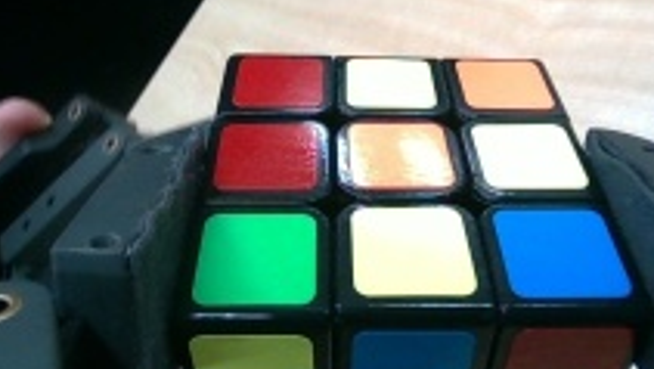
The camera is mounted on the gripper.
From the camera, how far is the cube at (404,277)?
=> It's about 8.0cm away.
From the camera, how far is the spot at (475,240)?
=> It's about 8.4cm away.
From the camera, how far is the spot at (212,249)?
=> It's about 8.4cm away.
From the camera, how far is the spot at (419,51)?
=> It's about 33.6cm away.
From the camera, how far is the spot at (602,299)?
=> It's about 7.8cm away.
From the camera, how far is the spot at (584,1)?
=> It's about 28.0cm away.
